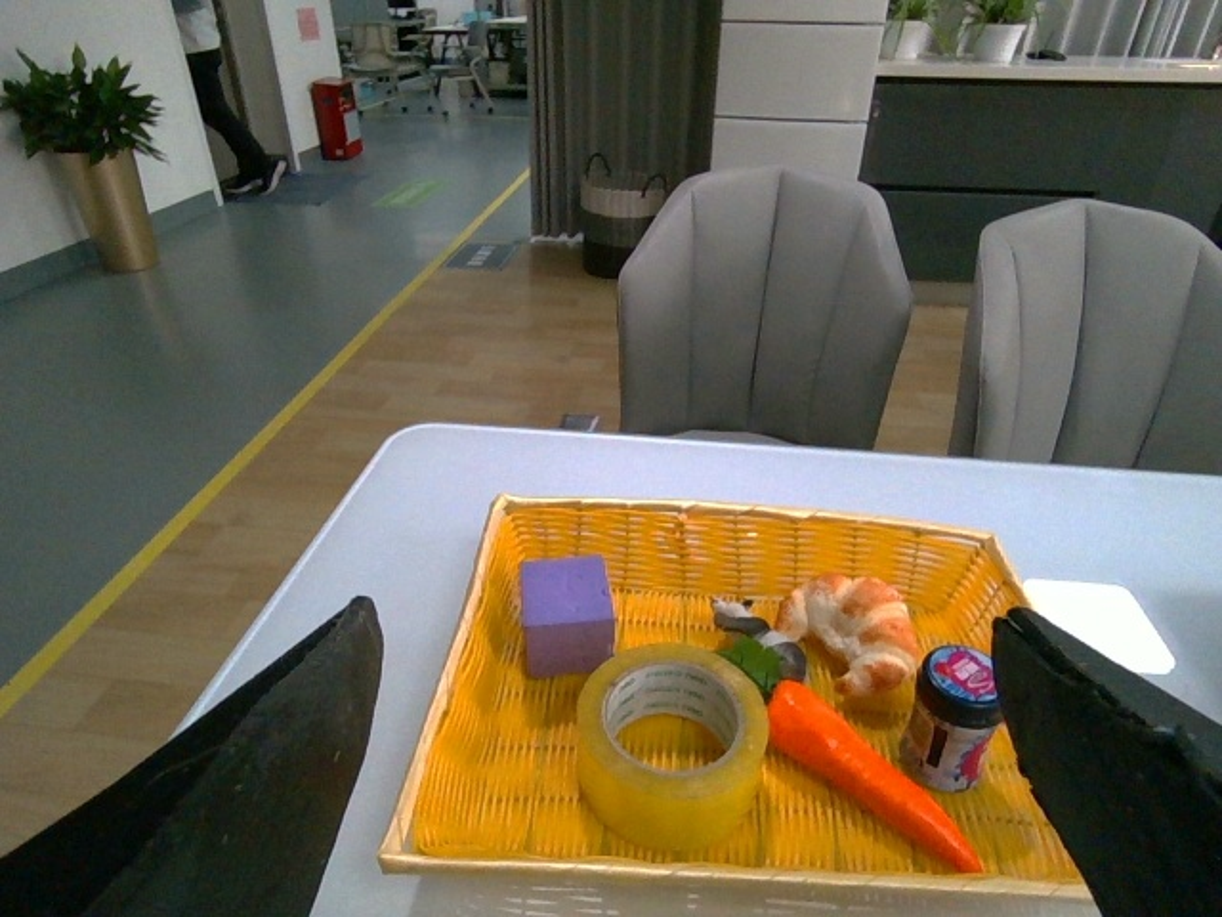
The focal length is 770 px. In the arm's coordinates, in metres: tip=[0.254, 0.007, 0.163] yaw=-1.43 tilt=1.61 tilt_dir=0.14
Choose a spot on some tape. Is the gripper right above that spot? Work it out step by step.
Tape: at (669, 747)
Where the gripper would land: below the image
Offset right in the image ~ 0.038 m
Offset up in the image ~ 0.260 m
Image right, in the arm's axes = (cos(yaw), sin(yaw)) = (cos(-1.43), sin(-1.43)) = (0.140, -0.990)
Image up, in the arm's axes = (-sin(yaw), cos(yaw)) = (0.990, 0.140)
Move = offset right * image right + offset up * image up = 0.038 * (0.140, -0.990) + 0.260 * (0.990, 0.140) = (0.263, -0.001) m
Goal = tip + move = (0.254, 0.007) + (0.263, -0.001) = (0.517, 0.006) m
Distance to move = sqrt(0.263**2 + (-0.001)**2) = 0.263 m
Lined up (within 0.02 m)? 0.263 >= 0.02, so no
